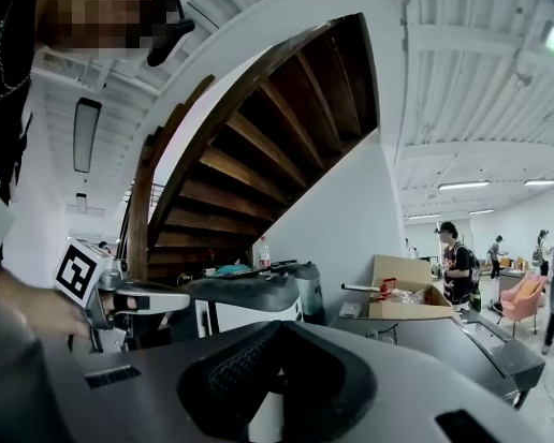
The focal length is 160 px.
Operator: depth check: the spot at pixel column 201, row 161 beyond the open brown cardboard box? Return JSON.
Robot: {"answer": false}
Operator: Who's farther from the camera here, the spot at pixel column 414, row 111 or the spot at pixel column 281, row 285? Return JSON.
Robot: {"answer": "spot at pixel column 414, row 111"}
